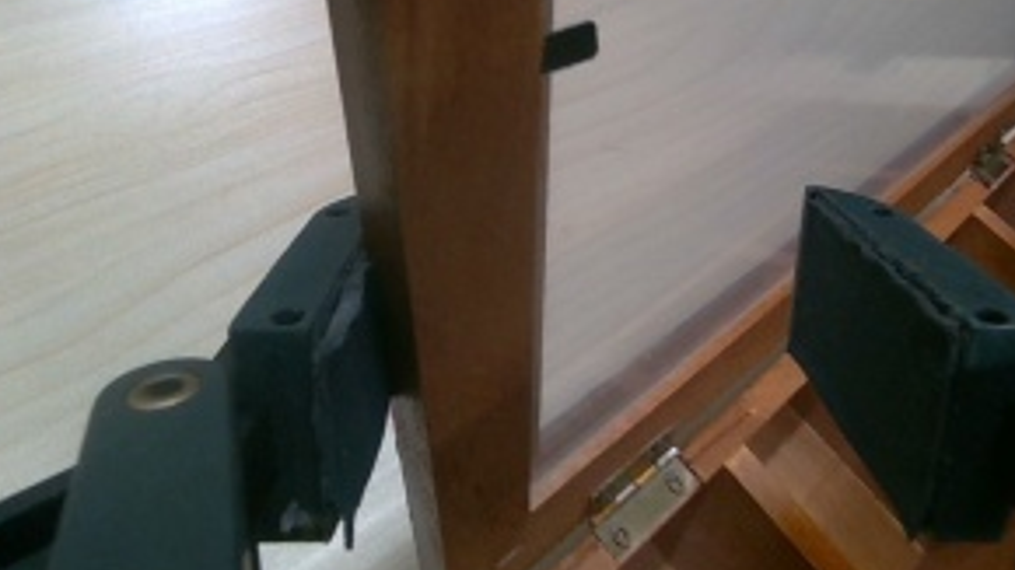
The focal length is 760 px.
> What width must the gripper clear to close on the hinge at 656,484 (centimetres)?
1.1 cm
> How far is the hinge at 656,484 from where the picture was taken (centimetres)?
14.8 cm
